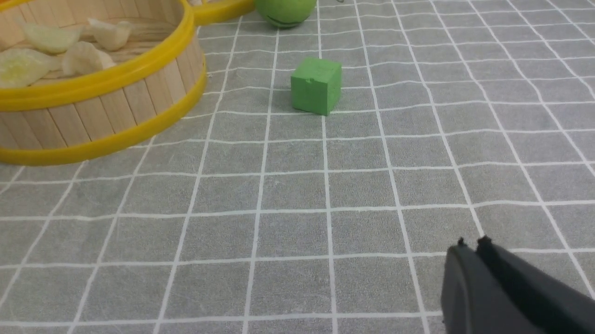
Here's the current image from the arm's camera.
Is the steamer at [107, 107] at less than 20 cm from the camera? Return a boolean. False
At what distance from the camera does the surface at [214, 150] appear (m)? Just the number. 0.341
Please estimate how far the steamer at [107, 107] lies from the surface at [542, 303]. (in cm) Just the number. 32.0
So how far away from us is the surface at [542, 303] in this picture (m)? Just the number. 0.083
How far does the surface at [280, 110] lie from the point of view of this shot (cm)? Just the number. 37.9
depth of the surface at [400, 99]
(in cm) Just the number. 38.2
